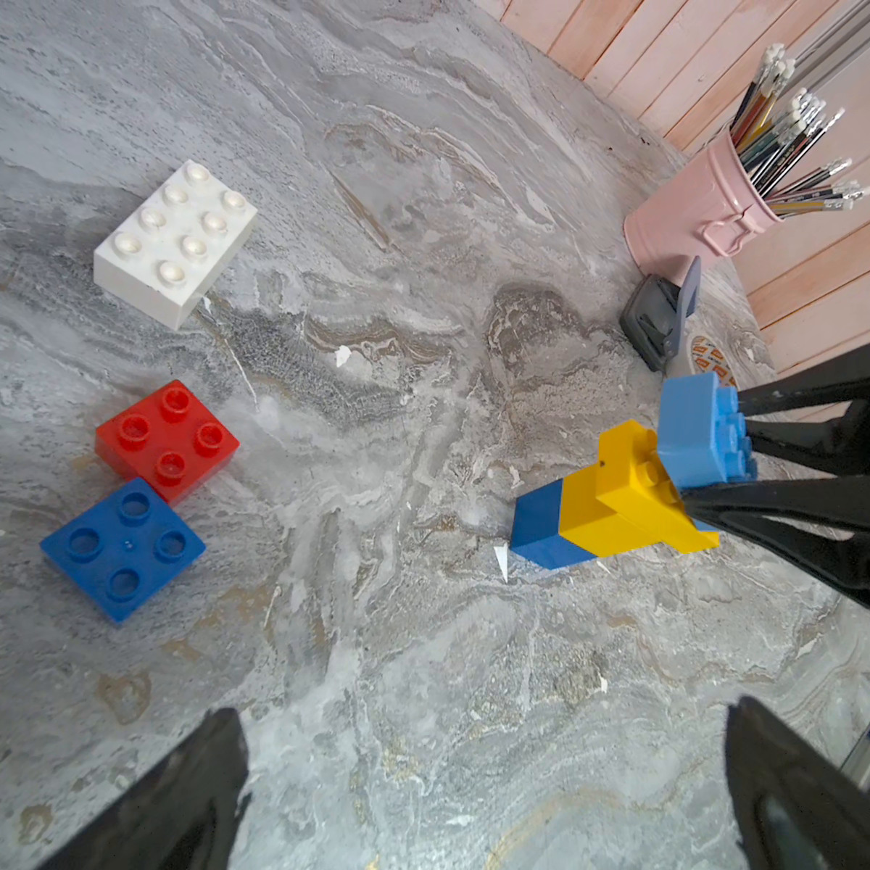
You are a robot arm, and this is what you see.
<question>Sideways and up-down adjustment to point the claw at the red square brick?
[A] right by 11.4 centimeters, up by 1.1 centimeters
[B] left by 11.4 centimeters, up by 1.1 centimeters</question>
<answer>[B] left by 11.4 centimeters, up by 1.1 centimeters</answer>
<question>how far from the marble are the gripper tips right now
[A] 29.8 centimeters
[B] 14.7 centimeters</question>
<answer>[B] 14.7 centimeters</answer>
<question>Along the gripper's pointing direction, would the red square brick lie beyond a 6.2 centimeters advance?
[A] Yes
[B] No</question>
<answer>[A] Yes</answer>
